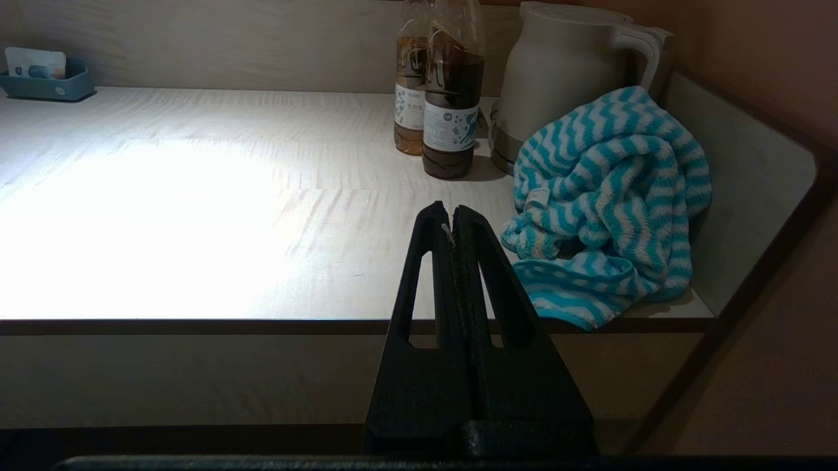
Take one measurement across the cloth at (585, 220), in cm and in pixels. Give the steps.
Real size: about 17.7 cm
Edges: (516, 252), (708, 165)
Size in the image = sqrt((708 - 516)^2 + (252 - 165)^2) = 211 px
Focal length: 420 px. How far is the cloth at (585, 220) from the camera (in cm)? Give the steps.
Depth = focal length * real size / size in the image = 420 * 17.7 / 211 = 35.2 cm
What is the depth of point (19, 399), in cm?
38.3
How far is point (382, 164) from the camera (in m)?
0.552
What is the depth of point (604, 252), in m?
0.381
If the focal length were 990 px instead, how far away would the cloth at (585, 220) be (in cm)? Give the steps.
Depth = focal length * real size / size in the image = 990 * 17.7 / 211 = 83.0 cm
